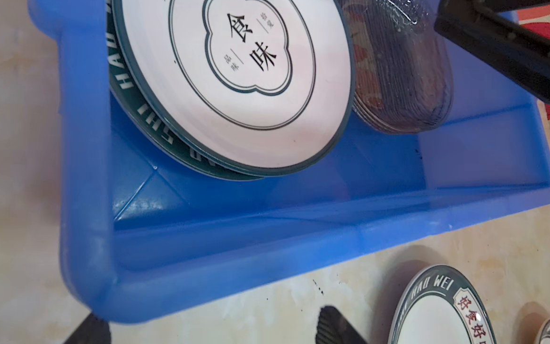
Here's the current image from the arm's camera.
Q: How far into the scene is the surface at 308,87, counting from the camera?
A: 0.232 m
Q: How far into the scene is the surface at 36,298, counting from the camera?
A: 0.139 m
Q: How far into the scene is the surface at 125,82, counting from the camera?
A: 0.142 m
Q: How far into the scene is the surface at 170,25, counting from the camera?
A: 0.167 m
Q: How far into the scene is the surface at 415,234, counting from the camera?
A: 0.168 m
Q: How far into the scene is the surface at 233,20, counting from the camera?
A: 0.200 m
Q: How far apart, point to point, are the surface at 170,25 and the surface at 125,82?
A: 0.047 m
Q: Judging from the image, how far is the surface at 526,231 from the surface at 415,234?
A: 0.461 m
